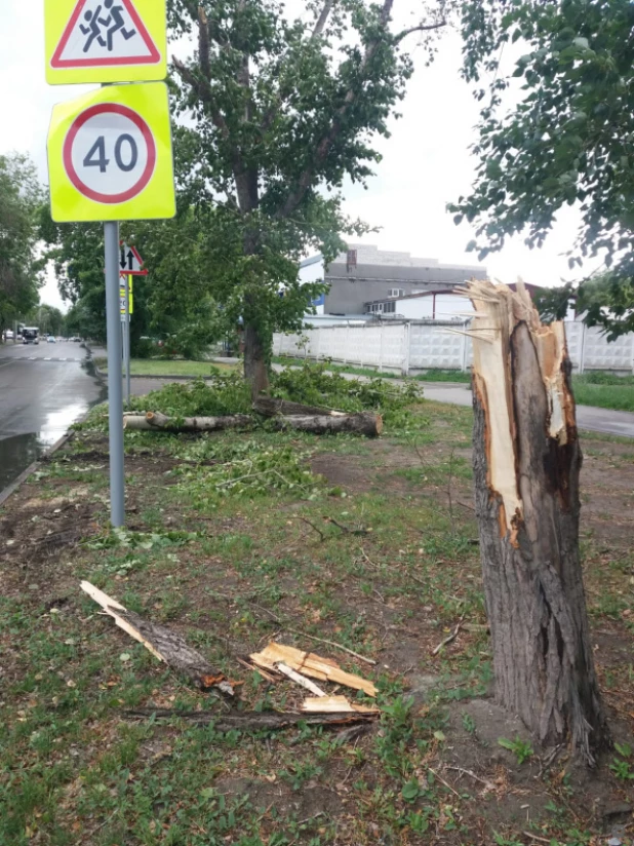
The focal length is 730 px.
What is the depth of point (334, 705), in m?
2.96
